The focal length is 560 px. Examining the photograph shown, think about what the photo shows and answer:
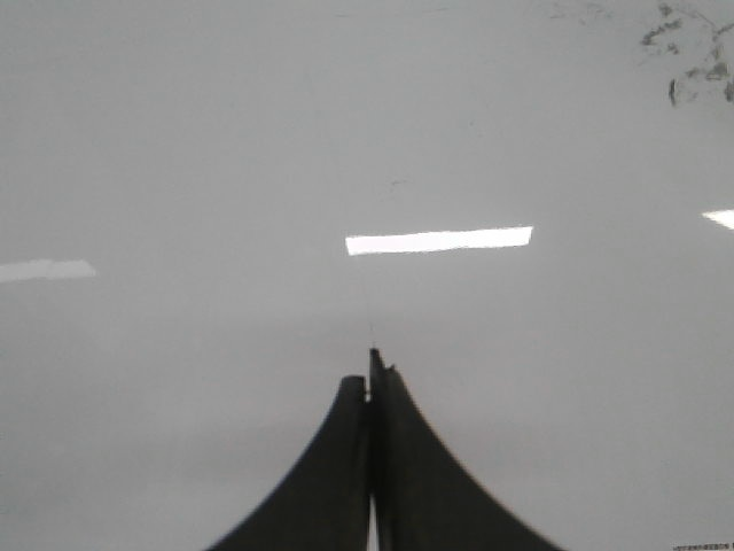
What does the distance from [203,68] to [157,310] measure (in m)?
0.144

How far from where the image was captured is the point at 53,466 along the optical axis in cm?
33.2

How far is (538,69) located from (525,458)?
21.9 centimetres

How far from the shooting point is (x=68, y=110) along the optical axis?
13.26 inches

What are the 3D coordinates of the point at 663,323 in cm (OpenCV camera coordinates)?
(16.5, 3.3, 31.4)

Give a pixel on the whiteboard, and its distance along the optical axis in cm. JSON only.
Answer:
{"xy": [172, 137], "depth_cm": 33.2}

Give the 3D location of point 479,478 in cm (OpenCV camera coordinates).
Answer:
(6.5, 12.0, 31.6)

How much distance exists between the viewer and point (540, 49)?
0.324 m

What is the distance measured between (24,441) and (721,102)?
0.444 meters

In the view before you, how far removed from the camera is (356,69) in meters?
0.328

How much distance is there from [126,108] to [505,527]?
33.4cm

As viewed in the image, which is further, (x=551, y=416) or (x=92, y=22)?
(x=92, y=22)

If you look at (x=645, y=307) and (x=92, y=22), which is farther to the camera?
(x=92, y=22)

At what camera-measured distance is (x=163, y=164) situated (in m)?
0.332

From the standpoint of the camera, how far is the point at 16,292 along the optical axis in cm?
33.7

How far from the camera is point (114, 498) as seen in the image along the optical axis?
328mm

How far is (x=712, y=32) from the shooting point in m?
0.321
